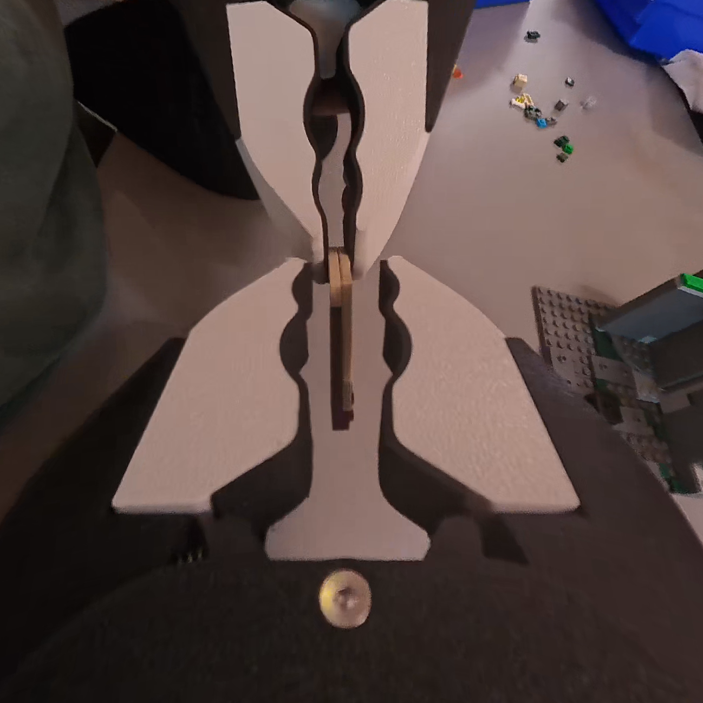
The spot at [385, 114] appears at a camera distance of 13.3 cm.
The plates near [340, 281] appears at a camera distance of 13.7 cm.
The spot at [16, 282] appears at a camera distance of 16.4 cm.
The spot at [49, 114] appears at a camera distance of 16.9 cm.
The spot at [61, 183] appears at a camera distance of 19.6 cm.
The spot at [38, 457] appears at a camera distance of 18.8 cm.
